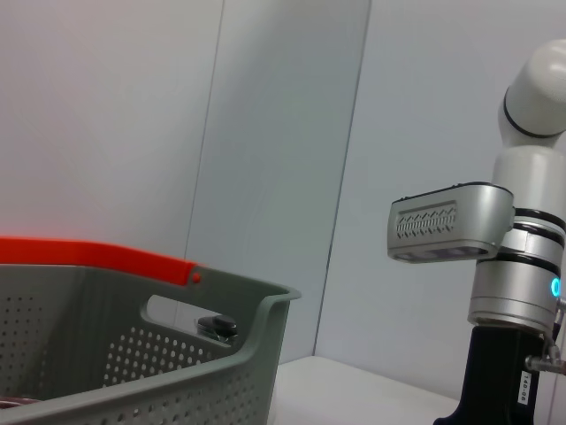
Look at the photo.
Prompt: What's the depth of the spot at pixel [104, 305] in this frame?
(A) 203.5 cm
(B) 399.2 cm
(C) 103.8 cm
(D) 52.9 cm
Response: (D) 52.9 cm

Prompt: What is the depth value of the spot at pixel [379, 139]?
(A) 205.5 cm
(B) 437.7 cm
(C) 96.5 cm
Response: (C) 96.5 cm

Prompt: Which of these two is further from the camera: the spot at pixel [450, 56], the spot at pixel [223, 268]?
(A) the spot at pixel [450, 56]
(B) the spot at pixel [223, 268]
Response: (A) the spot at pixel [450, 56]

